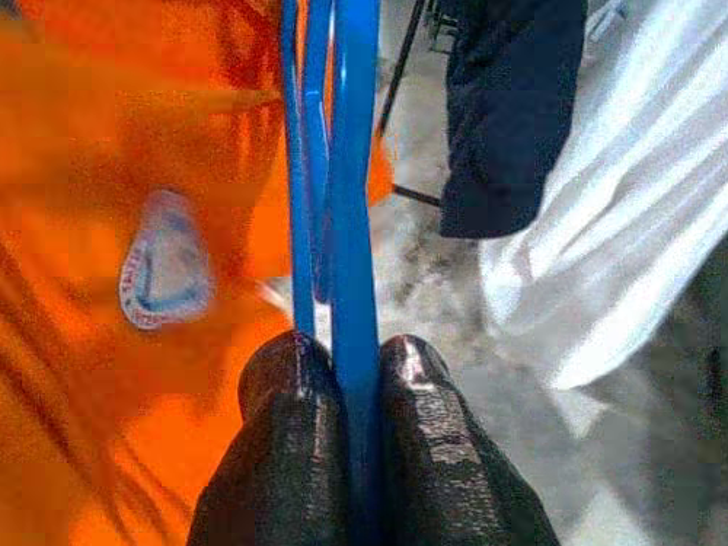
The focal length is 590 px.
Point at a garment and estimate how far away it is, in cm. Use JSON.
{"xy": [513, 66], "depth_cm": 54.6}
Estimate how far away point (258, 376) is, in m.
0.082
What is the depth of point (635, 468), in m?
0.925
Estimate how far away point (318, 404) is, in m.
0.072
